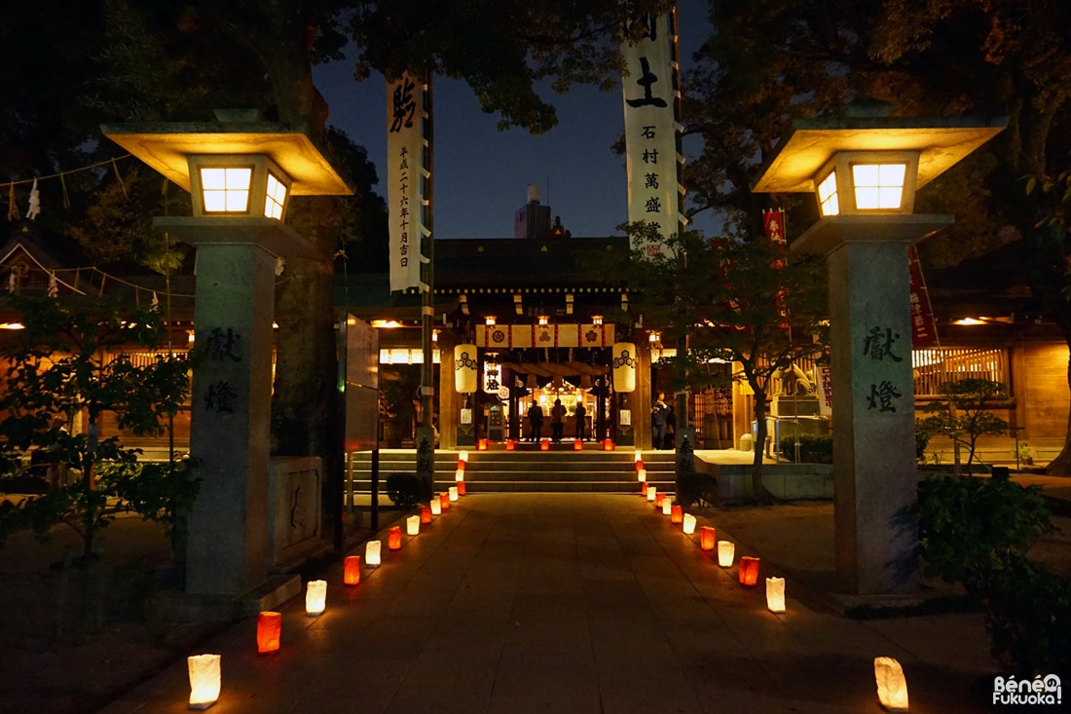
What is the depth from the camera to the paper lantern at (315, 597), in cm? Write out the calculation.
Opposite edges: (317, 579), (314, 616)
Physical span parallel to the image plane: about 34.6 cm
Span in the image = sqrt((317 - 314)^2 + (616 - 579)^2) = 37 px
Focal length: about 720 px
Distance = focal length * physical span / span in the image = 720 * 34.6 / 37 = 673.3 cm
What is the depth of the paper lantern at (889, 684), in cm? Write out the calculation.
Opposite edges: (888, 656), (894, 711)
Physical span parallel to the image plane: about 33.8 cm
Span in the image = sqrt((894 - 888)^2 + (711 - 656)^2) = 55 px
Distance = focal length * physical span / span in the image = 720 * 33.8 / 55 = 442.5 cm
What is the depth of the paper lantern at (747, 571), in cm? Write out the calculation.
Opposite edges: (749, 556), (749, 587)
Physical span parallel to the image plane: about 34.7 cm
Span in the image = 587 - 556 = 31 px
Distance = focal length * physical span / span in the image = 720 * 34.7 / 31 = 805.9 cm
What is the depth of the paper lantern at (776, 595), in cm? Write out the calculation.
Opposite edges: (775, 576), (776, 613)
Physical span parallel to the image plane: about 35.1 cm
Span in the image = sqrt((776 - 775)^2 + (613 - 576)^2) = 37 px
Distance = focal length * physical span / span in the image = 720 * 35.1 / 37 = 683.0 cm
